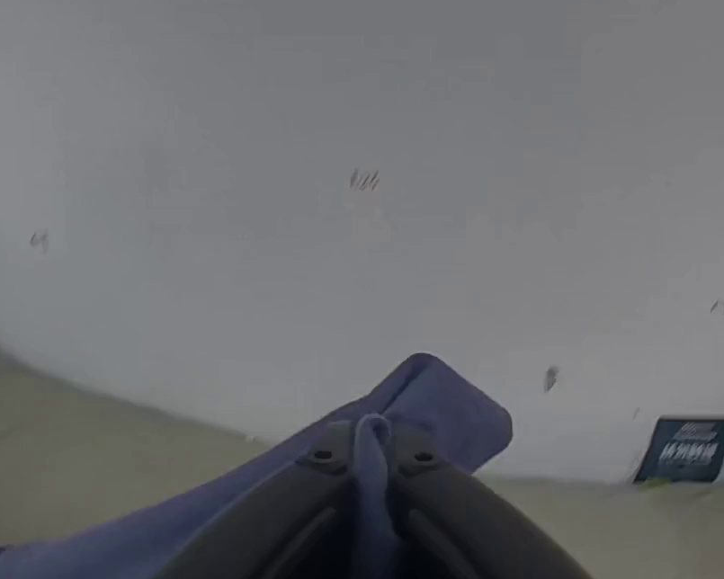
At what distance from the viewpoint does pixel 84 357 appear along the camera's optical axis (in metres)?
0.958

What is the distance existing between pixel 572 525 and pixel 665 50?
0.731m

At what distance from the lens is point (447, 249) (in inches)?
29.62

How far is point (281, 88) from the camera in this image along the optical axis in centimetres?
70.9

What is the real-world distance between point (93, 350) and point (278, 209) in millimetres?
511

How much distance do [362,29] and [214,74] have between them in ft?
0.790

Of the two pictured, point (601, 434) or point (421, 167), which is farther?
point (601, 434)

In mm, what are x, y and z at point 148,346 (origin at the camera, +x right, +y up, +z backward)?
(-398, -116, -913)

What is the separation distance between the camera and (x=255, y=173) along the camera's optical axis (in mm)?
762

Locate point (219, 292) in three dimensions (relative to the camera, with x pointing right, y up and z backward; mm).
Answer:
(-238, -9, -843)

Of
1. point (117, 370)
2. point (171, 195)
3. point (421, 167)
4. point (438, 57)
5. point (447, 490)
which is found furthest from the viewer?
point (117, 370)

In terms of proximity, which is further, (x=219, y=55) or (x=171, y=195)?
(x=171, y=195)

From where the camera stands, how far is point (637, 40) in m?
0.595

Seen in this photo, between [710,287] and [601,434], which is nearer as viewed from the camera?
[710,287]

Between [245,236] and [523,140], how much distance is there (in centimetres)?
45.1

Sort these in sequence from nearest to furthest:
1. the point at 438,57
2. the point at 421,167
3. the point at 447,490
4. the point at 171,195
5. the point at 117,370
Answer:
the point at 447,490, the point at 438,57, the point at 421,167, the point at 171,195, the point at 117,370

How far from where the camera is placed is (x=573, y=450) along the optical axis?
84.1 cm

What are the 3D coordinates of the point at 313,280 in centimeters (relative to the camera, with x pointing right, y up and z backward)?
(-7.6, 1.4, -80.4)

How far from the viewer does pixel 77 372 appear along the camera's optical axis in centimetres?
97.7

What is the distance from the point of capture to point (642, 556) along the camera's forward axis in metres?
0.637

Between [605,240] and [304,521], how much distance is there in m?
0.738

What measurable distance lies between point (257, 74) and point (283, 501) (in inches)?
28.82

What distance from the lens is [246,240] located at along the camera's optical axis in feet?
2.630
